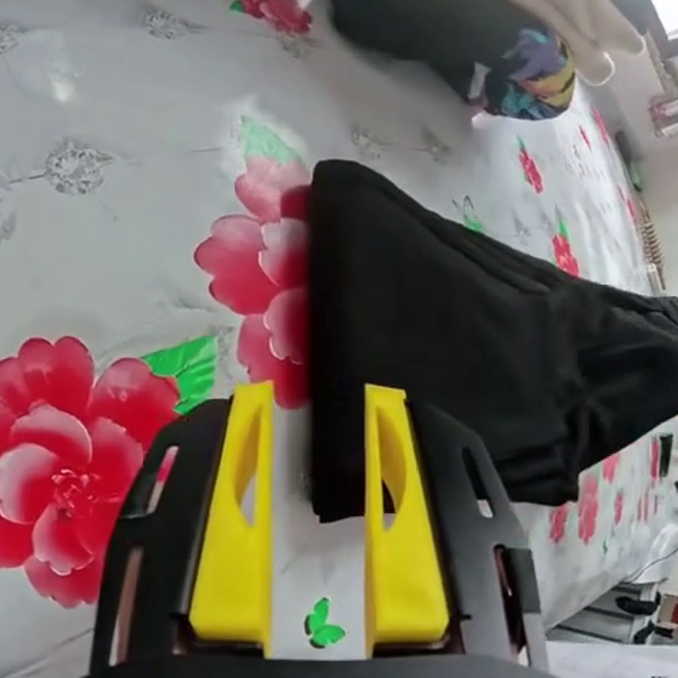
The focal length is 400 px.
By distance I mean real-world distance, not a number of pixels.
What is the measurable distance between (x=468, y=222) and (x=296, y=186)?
0.731ft

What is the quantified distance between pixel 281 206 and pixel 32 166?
0.509 feet

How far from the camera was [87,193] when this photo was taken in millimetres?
185

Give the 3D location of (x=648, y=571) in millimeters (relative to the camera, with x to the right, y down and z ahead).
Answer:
(1105, 776, 1005)

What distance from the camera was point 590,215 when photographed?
82.9cm

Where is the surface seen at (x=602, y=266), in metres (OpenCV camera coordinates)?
(0.622, -0.185, 0.834)

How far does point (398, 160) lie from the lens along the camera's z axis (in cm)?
35.6

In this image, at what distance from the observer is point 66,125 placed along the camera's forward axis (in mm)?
179

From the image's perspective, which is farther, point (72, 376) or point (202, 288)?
point (202, 288)

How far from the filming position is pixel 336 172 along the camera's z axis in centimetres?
28.0

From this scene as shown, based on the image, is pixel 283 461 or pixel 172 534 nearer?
pixel 172 534

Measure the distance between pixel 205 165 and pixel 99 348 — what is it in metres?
0.129

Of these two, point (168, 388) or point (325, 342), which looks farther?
point (325, 342)

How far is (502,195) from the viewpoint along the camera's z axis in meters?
0.498

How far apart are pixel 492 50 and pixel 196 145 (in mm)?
338

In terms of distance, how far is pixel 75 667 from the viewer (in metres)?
0.128

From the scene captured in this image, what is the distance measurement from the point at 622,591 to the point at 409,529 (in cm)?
175.3

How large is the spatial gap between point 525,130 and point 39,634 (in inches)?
33.80

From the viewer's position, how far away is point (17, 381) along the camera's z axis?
151mm

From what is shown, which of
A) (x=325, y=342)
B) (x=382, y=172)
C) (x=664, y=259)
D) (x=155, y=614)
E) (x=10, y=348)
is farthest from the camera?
(x=664, y=259)

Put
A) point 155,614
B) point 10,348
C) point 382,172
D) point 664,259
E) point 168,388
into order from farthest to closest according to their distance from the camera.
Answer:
point 664,259, point 382,172, point 168,388, point 10,348, point 155,614

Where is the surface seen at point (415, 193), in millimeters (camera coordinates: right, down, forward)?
(71, -137, 363)

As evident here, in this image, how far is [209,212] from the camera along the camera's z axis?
229mm
